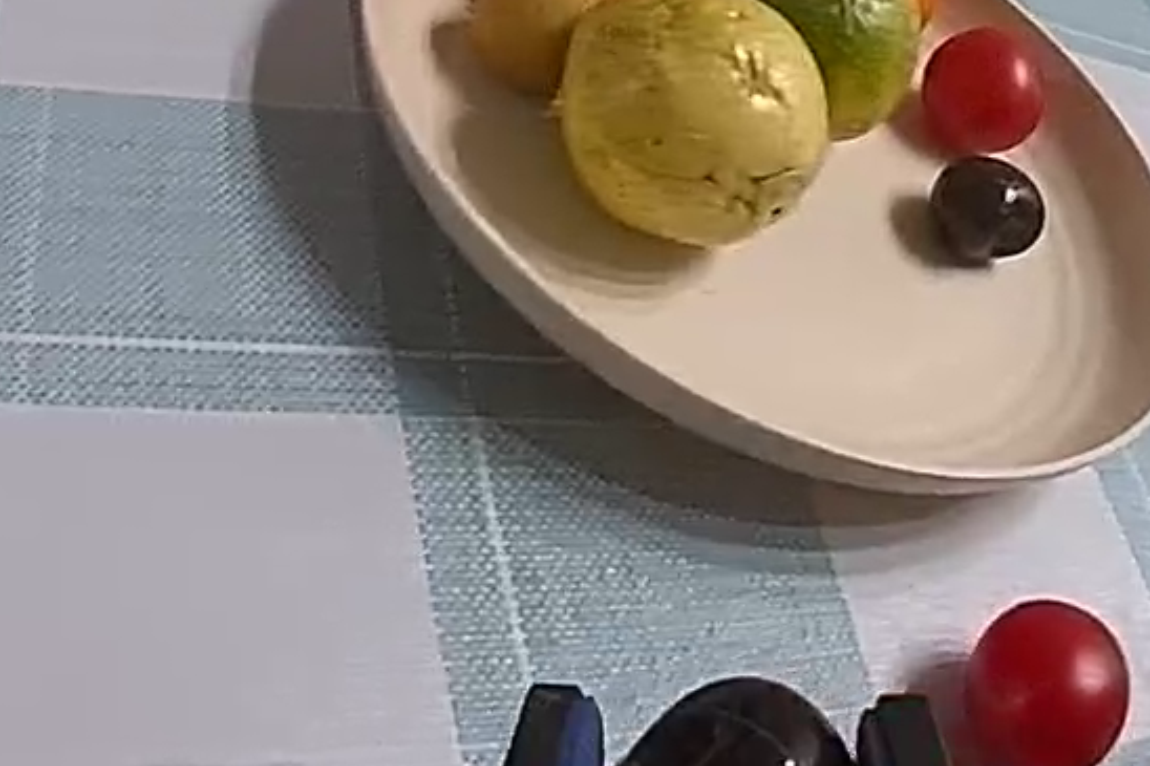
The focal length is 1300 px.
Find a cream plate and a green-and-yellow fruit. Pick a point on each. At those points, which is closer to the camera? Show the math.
Cream plate: pixel (825, 343), depth ≈ 27.2 cm
Green-and-yellow fruit: pixel (697, 124), depth ≈ 23.2 cm
Comparison: 23.2 < 27.2
Closer to the camera: green-and-yellow fruit
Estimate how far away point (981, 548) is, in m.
0.261
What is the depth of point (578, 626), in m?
0.209
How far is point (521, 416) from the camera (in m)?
0.230
